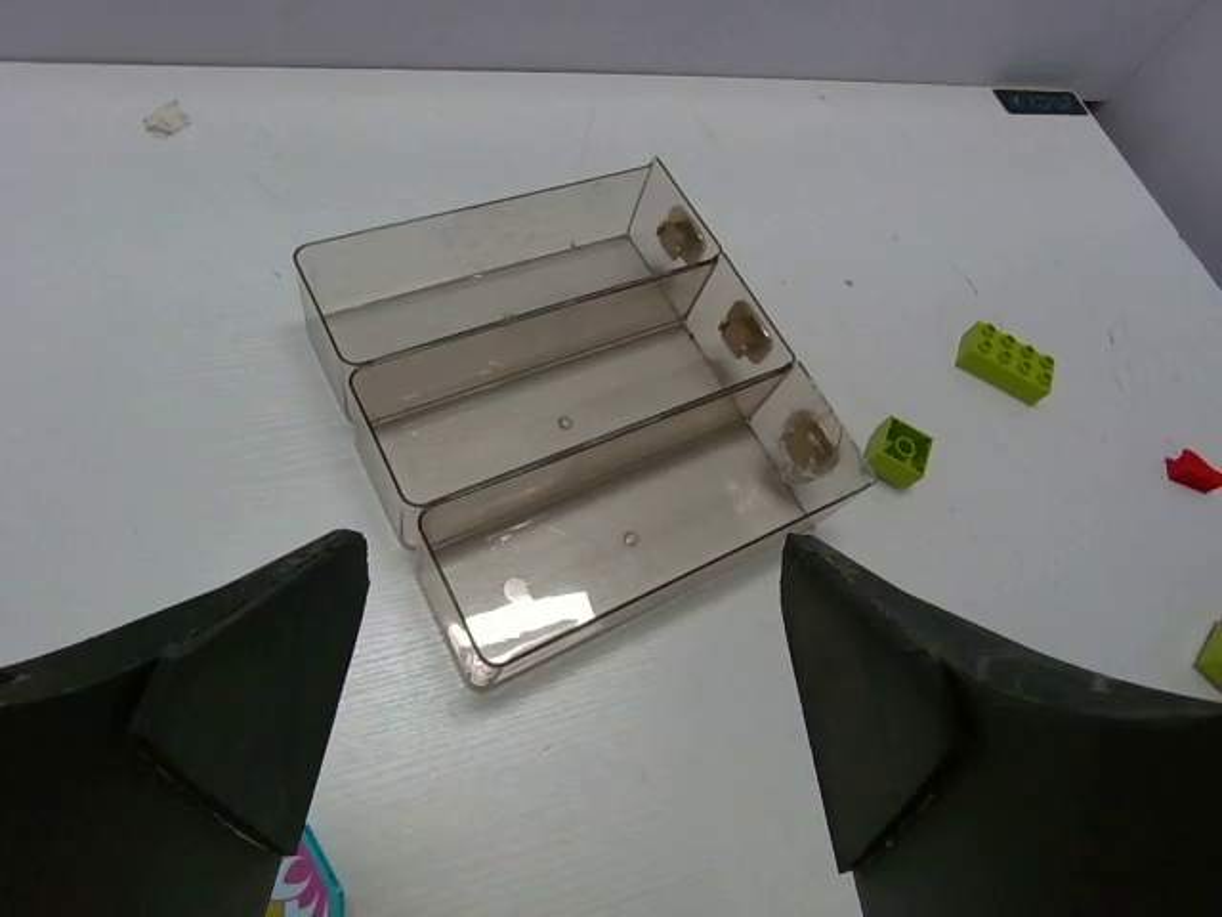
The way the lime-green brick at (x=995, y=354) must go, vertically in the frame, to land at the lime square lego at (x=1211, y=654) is down.
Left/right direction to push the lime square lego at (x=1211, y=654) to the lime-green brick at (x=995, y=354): left.
